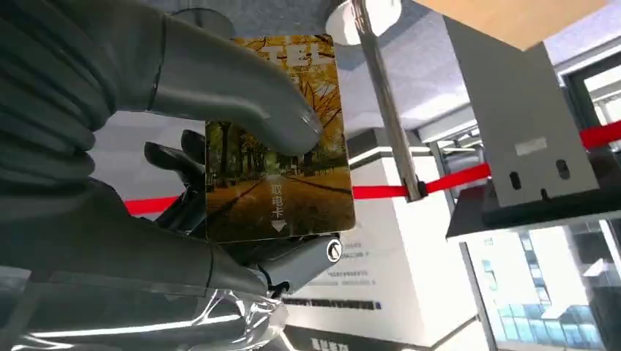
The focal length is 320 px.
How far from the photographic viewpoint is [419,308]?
2877 millimetres

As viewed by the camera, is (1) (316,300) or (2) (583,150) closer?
(2) (583,150)

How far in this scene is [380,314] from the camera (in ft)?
10.54

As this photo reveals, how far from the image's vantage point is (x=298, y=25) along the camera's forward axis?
4.936 feet

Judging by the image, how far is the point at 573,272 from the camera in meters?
2.87

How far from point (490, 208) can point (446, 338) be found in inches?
106.15

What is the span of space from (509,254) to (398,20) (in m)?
2.83

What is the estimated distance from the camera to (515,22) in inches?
15.38

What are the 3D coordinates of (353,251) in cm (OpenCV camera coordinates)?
(45.9, 79.6, 344.7)

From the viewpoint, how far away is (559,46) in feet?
7.30

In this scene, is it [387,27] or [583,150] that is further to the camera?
[387,27]

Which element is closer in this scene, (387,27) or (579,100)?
(387,27)

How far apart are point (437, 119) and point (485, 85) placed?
2.73 m

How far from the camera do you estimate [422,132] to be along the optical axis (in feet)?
11.87

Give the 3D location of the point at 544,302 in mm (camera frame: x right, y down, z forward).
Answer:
(2271, 1212, 3050)

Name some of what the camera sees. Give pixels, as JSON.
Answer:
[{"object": "card", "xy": [278, 183]}]

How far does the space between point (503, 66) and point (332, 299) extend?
11.070ft

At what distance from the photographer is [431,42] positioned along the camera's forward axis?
6.008 ft
